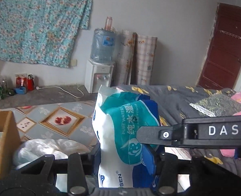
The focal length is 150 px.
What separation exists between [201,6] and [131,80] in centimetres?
191.7

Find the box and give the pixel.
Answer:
(3,132)

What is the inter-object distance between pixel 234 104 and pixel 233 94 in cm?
47.1

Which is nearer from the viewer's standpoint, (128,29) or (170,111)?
(170,111)

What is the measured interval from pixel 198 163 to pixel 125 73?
6.419ft

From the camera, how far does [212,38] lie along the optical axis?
2.44 m

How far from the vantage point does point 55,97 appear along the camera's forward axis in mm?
1636

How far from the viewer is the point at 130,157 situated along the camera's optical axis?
12.7cm

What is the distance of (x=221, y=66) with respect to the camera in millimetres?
2360

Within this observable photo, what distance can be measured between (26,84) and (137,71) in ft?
4.88

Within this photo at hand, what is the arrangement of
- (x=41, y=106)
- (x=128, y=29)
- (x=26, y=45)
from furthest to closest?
(x=128, y=29), (x=26, y=45), (x=41, y=106)

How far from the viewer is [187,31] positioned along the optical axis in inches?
87.38

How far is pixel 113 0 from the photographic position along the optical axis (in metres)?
1.60

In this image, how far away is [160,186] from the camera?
0.06 m

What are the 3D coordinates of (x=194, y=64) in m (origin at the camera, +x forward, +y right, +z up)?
(2.642, 1.422, 0.682)

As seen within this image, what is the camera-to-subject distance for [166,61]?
2333 mm

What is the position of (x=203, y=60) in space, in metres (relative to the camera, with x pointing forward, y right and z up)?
(2.700, 1.676, 0.795)

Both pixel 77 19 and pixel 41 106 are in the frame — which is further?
pixel 77 19
